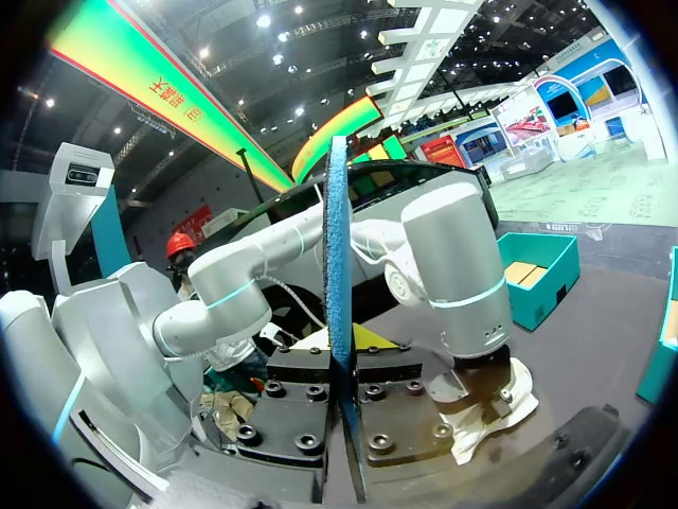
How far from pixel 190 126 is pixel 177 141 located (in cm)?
69.1

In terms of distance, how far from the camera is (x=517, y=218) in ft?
9.744

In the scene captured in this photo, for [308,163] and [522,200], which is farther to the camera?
[308,163]

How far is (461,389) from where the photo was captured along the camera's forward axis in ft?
0.695

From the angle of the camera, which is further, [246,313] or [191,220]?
[191,220]

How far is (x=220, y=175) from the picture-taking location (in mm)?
6095

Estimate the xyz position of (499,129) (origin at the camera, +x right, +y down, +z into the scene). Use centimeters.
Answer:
(551.3, -406.1, 580.1)

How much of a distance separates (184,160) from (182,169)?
0.402 meters

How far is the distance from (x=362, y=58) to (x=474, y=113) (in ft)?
15.072

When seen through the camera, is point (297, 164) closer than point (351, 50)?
No

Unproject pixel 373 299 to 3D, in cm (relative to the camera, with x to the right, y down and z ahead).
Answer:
(36.7, 69.0, 274.7)

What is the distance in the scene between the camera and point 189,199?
5.905 metres

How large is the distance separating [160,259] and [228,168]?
3.827m

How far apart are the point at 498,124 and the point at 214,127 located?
8.884m

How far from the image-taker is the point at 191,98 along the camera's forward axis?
369.4 cm

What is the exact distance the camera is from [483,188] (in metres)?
2.754

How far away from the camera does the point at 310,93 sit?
18.196 feet

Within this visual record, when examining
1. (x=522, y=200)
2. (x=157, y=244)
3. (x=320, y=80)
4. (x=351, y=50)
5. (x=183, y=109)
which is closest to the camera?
(x=522, y=200)

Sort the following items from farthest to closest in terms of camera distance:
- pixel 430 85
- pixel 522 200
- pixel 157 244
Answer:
pixel 430 85 → pixel 157 244 → pixel 522 200

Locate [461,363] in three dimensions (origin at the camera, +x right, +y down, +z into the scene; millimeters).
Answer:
(147, 149, 225)

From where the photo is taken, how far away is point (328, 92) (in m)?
5.751

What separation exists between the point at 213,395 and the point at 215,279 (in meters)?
1.816

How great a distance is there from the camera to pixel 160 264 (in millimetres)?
5606
